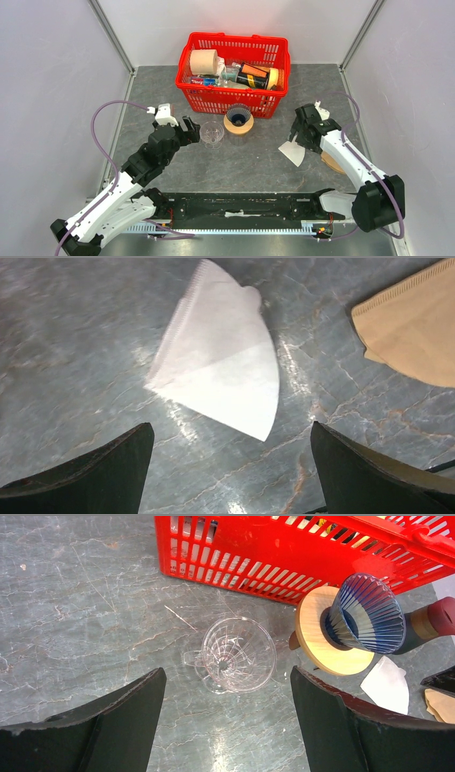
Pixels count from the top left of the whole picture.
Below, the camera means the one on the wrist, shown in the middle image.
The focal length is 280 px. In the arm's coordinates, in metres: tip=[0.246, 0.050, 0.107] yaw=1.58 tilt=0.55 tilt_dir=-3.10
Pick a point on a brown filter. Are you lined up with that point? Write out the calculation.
Brown filter: pixel (444, 331)
Spot straight below the gripper: (234, 381)
Gap right in the image ≈ 0.167 m
Gap up in the image ≈ 0.040 m
Image right, in the arm's axes = (cos(yaw), sin(yaw)) = (cos(1.58), sin(1.58)) = (-0.009, 1.000)
Image up, in the arm's axes = (-sin(yaw), cos(yaw)) = (-1.000, -0.009)
Move = gap right × image right + gap up × image up = 0.167 × (-0.009, 1.000) + 0.040 × (-1.000, -0.009) = (-0.042, 0.167) m
Goal = tip + move = (0.246, 0.050) + (-0.042, 0.167) = (0.204, 0.217) m
Length of the move = √((-0.042)² + 0.167²) = 0.172 m
Lined up (within 0.02 m)? 0.172 ≥ 0.02, so no
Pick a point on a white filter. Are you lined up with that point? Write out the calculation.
White filter: pixel (221, 380)
Spot straight below the gripper: (234, 381)
Gap right in the image ≈ -0.011 m
Gap up in the image ≈ 0.000 m
Image right, in the arm's axes = (cos(yaw), sin(yaw)) = (cos(1.58), sin(1.58)) = (-0.009, 1.000)
Image up, in the arm's axes = (-sin(yaw), cos(yaw)) = (-1.000, -0.009)
Move = gap right × image right + gap up × image up = -0.011 × (-0.009, 1.000) + 0.000 × (-1.000, -0.009) = (0.000, -0.011) m
Goal = tip + move = (0.246, 0.050) + (0.000, -0.011) = (0.246, 0.039) m
Length of the move = √(0.000² + (-0.011)²) = 0.011 m
Lined up (within 0.02 m)? 0.011 < 0.02, so yes
